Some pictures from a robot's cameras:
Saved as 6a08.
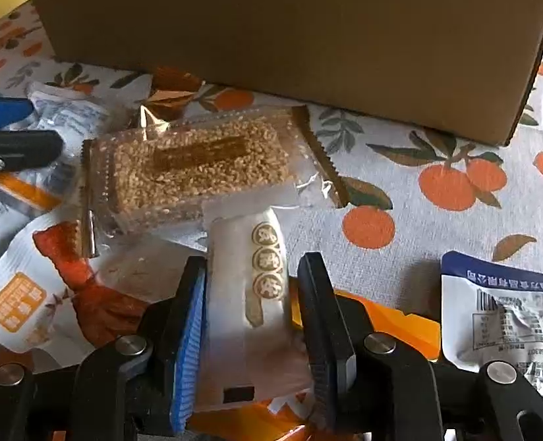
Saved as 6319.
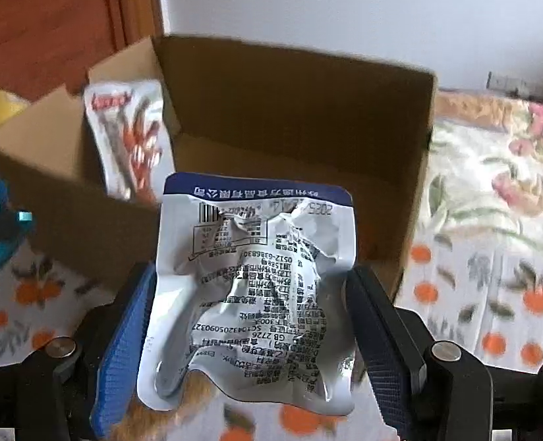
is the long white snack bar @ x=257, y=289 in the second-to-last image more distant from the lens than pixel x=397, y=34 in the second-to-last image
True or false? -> False
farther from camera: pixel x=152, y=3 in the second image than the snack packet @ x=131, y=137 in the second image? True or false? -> True
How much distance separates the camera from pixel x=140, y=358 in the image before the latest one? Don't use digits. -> Eight centimetres
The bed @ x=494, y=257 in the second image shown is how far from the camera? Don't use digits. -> Thirty-two centimetres
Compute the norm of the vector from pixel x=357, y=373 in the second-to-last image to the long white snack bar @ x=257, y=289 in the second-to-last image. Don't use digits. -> Four centimetres
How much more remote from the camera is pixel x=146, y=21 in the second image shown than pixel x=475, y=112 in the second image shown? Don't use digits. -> Ninety centimetres
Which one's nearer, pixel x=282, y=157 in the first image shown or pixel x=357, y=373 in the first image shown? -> Pixel x=357, y=373 in the first image shown
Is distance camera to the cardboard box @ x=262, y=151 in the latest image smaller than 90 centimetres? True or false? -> True
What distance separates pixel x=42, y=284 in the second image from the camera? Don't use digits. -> Thirty centimetres
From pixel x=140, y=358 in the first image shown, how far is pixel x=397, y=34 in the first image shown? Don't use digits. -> Fifteen centimetres
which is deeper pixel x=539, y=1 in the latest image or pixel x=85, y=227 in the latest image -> Pixel x=539, y=1 in the latest image
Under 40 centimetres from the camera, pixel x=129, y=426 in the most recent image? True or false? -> True
